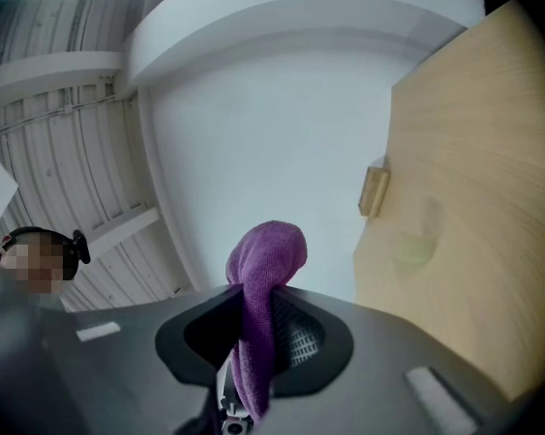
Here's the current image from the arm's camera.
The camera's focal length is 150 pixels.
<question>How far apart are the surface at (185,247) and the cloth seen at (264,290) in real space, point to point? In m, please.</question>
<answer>Straight line: 1.951 meters.</answer>
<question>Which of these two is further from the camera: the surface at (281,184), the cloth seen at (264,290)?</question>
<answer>The surface at (281,184) is deeper.</answer>
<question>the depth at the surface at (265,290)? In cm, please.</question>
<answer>9.6 centimeters from the camera.</answer>
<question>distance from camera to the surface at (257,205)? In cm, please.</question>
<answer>100.8 centimeters from the camera.</answer>
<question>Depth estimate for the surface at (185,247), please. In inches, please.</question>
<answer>65.6 inches from the camera.</answer>
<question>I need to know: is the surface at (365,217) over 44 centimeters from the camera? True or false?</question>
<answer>true</answer>
